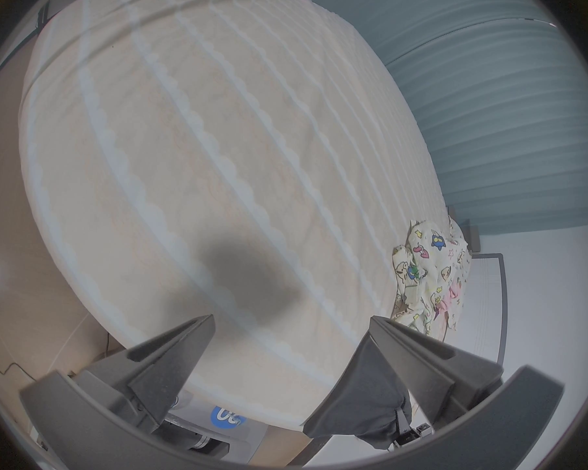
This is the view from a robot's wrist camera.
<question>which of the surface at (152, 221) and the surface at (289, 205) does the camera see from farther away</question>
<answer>the surface at (289, 205)</answer>
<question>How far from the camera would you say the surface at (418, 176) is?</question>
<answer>roughly 539 mm</answer>
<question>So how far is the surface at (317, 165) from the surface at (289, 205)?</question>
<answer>roughly 75 mm</answer>
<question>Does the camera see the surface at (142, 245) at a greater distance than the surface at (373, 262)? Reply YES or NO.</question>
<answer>NO</answer>
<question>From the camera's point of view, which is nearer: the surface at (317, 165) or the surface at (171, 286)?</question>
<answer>the surface at (171, 286)</answer>
